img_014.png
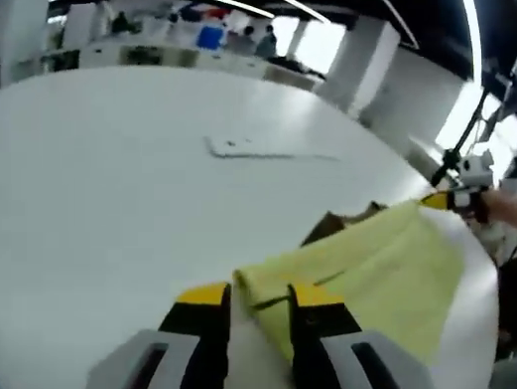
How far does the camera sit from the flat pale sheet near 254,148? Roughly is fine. 30 cm
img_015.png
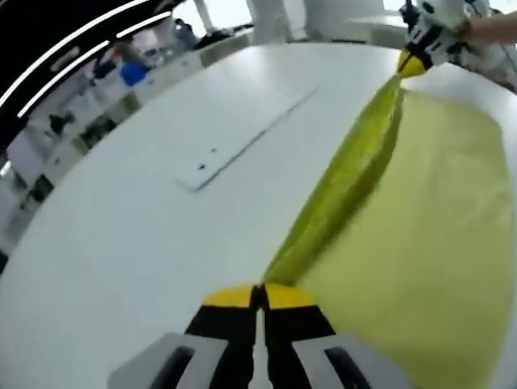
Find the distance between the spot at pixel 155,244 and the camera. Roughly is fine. 20 cm
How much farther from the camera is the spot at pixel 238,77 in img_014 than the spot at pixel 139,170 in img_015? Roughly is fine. 43 cm
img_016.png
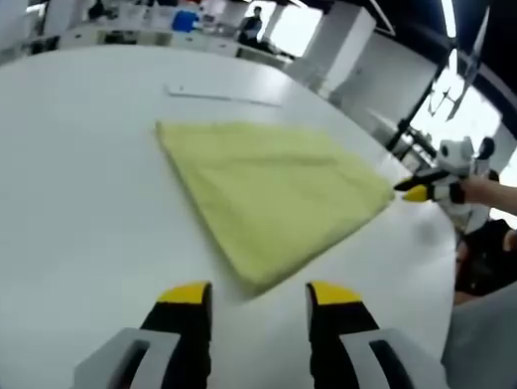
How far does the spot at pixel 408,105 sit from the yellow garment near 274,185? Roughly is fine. 464 cm
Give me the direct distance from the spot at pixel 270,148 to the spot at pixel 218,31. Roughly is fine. 427 cm
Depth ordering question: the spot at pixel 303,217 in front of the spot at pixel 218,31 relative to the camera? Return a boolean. true
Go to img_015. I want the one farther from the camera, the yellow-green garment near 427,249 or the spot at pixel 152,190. the spot at pixel 152,190
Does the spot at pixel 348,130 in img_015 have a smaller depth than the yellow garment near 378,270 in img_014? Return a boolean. false
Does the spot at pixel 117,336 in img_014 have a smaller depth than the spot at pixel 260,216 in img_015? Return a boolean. true
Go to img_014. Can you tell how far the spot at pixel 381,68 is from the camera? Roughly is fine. 320 cm
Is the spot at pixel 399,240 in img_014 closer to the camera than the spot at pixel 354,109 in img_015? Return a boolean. true
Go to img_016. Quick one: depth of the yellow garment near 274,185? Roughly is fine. 23 cm
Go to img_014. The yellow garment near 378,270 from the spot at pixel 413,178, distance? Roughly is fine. 52 cm
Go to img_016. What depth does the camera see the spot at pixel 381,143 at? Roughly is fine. 185 cm
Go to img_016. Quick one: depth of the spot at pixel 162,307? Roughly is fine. 8 cm
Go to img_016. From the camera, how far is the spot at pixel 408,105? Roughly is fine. 323 cm
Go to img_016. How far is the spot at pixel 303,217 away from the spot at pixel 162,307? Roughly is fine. 16 cm
